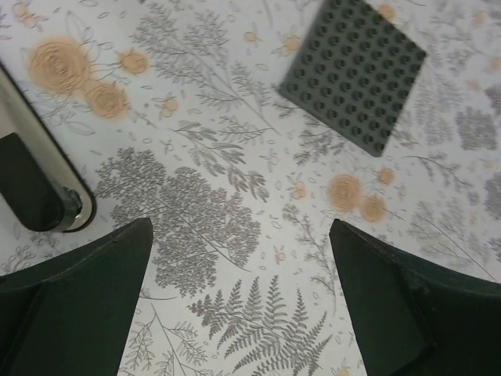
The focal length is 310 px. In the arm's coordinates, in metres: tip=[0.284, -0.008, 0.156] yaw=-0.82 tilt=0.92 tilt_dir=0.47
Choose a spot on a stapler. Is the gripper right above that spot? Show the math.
Stapler: pixel (42, 187)
Where the gripper would land: (191, 210)
Gap right in the image ≈ -0.103 m
Gap up in the image ≈ 0.020 m
Image right, in the arm's axes = (cos(yaw), sin(yaw)) = (cos(-0.82), sin(-0.82)) = (0.682, -0.731)
Image up, in the arm's axes = (-sin(yaw), cos(yaw)) = (0.731, 0.682)
Move = gap right × image right + gap up × image up = -0.103 × (0.682, -0.731) + 0.020 × (0.731, 0.682) = (-0.056, 0.089) m
New position = tip + move = (0.284, -0.008) + (-0.056, 0.089) = (0.228, 0.081) m
Distance to move = √((-0.056)² + 0.089²) = 0.105 m
Lined up (within 0.02 m)? 0.105 ≥ 0.02, so no
